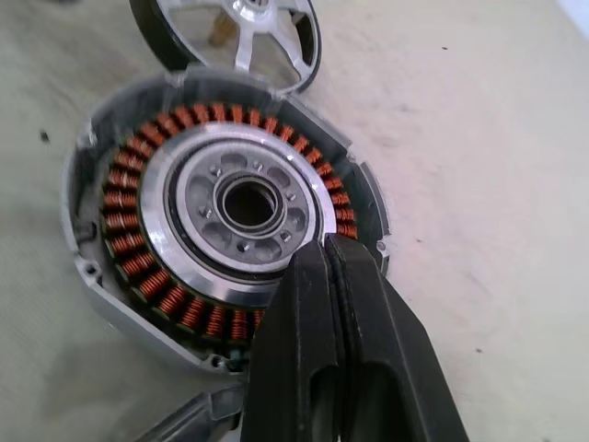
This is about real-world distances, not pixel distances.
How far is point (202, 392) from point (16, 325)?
0.044 meters

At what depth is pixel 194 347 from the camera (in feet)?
0.285

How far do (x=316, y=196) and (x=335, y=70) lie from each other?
0.084m

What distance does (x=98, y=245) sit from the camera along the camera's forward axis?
81 mm

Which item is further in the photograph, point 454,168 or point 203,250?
point 454,168

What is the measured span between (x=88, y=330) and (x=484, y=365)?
5.15 inches

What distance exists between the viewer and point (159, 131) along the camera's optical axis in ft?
0.318

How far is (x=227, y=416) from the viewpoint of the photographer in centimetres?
7.4

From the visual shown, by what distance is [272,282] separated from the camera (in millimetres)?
98

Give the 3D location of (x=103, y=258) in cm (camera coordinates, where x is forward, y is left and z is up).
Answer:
(8.1, 4.2, -0.8)

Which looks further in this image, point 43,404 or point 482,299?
point 482,299

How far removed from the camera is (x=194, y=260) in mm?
91

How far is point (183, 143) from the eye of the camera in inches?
3.82

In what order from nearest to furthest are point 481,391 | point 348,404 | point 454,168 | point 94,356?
point 348,404 < point 94,356 < point 481,391 < point 454,168

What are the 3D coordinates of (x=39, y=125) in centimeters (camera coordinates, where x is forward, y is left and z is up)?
(9.7, 6.9, 2.6)

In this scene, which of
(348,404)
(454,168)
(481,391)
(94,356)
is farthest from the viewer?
(454,168)

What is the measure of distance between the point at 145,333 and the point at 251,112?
7.0 centimetres

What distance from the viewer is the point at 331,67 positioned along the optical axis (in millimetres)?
166

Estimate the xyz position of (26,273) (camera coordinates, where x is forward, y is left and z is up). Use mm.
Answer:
(83, 62, -12)

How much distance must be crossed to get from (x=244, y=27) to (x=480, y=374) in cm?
14.7

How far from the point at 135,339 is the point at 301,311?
4.6cm

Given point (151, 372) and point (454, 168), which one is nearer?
point (151, 372)

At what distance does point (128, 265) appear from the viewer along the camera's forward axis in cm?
8.4
